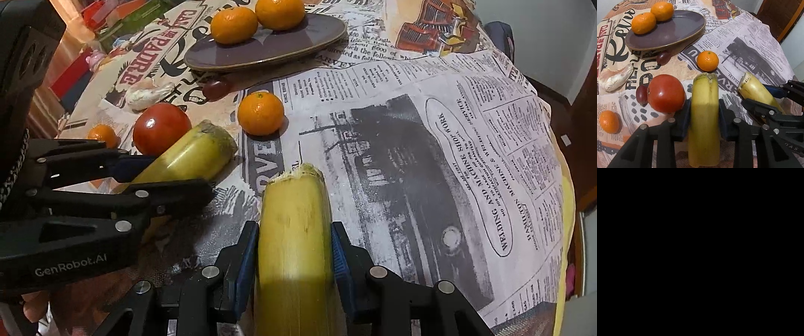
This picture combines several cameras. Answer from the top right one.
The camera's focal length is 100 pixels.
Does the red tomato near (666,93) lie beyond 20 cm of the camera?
no
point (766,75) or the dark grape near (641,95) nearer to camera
the dark grape near (641,95)
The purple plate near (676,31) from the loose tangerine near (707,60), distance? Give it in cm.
10.8 cm
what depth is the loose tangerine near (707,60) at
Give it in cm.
13.6 cm
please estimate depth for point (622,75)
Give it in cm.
11.8 cm
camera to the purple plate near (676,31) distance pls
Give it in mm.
179 mm
